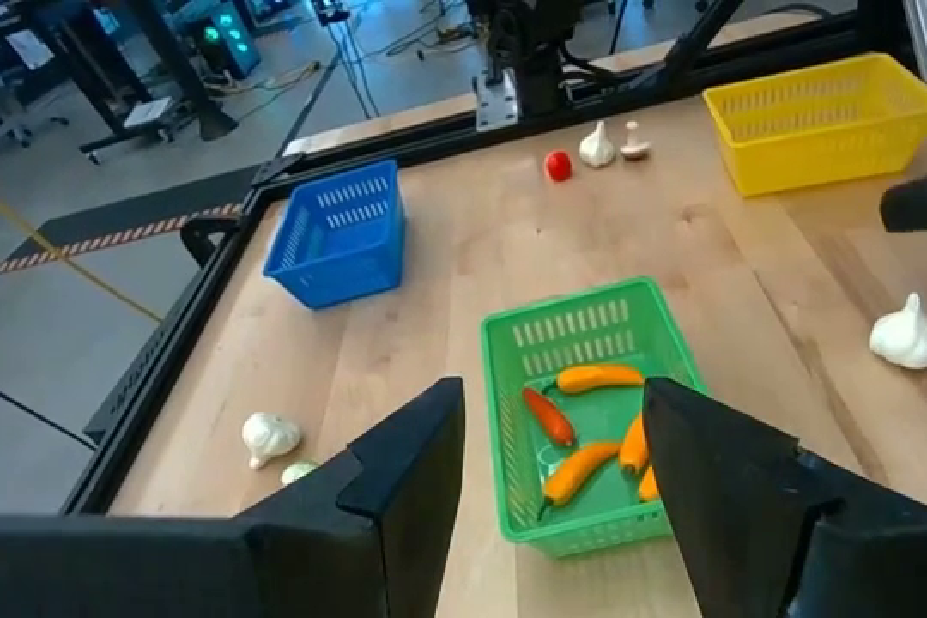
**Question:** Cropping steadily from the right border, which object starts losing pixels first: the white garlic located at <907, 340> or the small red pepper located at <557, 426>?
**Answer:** the white garlic

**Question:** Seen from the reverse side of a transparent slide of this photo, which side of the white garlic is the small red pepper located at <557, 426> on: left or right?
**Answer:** right

